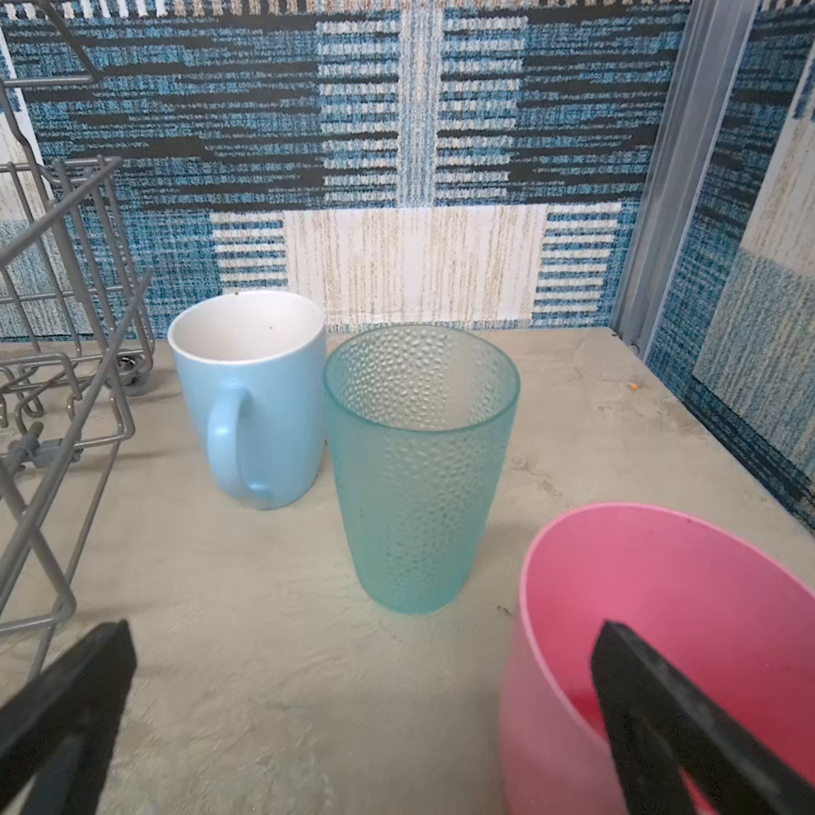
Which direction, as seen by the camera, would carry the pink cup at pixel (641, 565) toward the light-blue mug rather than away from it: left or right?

Left.

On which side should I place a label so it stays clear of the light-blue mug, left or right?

Right.

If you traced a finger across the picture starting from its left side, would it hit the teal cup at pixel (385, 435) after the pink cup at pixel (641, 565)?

No.

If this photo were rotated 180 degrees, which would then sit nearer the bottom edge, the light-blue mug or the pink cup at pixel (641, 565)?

The light-blue mug.

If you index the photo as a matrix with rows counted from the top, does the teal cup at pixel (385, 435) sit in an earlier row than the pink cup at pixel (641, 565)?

Yes.

